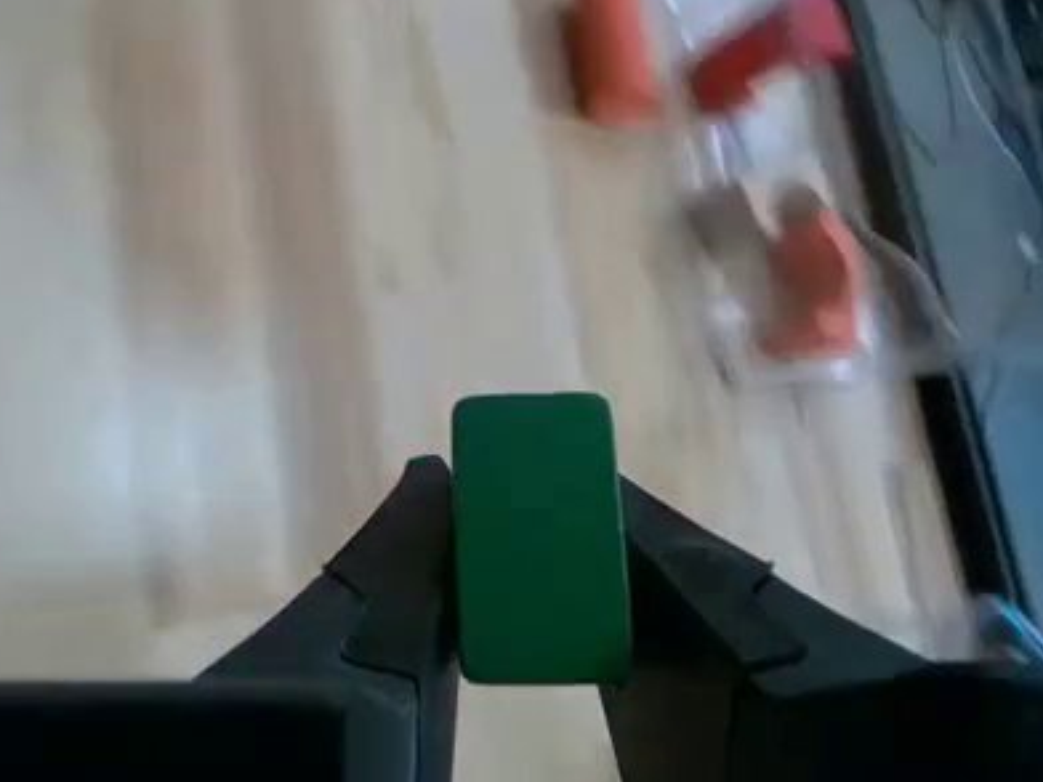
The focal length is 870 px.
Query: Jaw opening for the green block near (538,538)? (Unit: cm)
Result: Around 1.5 centimetres.
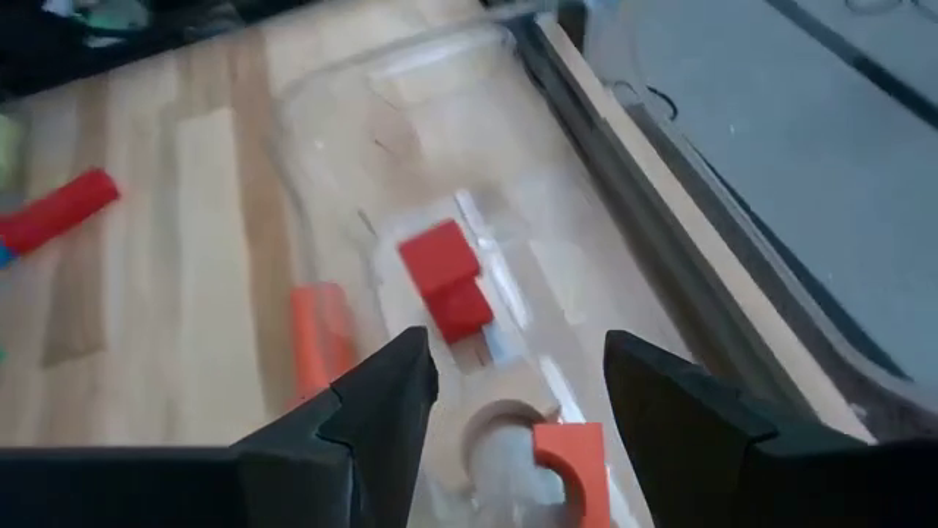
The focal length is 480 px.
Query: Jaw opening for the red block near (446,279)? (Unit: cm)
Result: Around 2.9 centimetres.
